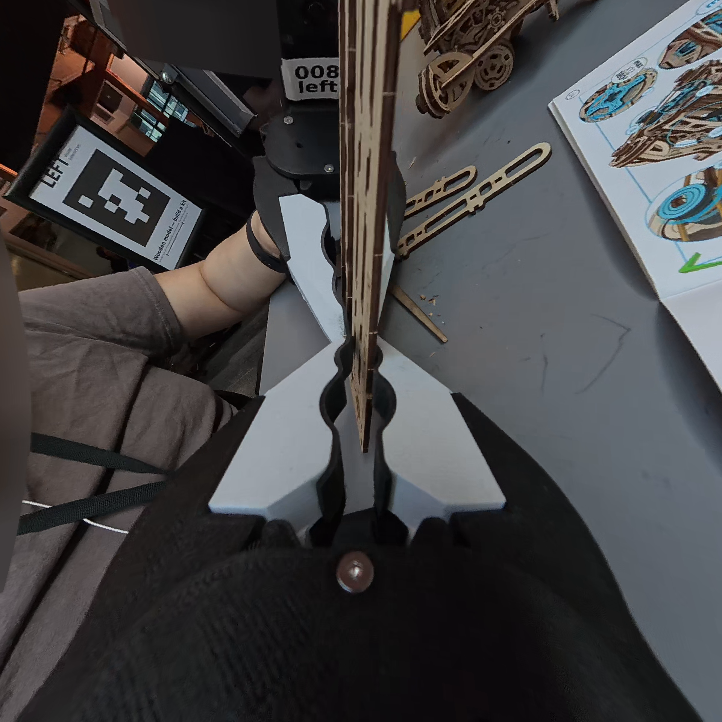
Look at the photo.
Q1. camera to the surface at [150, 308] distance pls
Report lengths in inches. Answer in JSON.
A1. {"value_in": 14.5}

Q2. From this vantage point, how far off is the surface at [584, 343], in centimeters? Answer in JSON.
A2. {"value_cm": 12.3}

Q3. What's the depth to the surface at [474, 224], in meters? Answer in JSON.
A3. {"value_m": 0.191}

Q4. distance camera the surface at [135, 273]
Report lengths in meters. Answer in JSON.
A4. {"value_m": 0.373}

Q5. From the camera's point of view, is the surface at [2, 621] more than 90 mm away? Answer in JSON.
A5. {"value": true}

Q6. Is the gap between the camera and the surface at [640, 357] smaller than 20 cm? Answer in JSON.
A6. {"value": true}

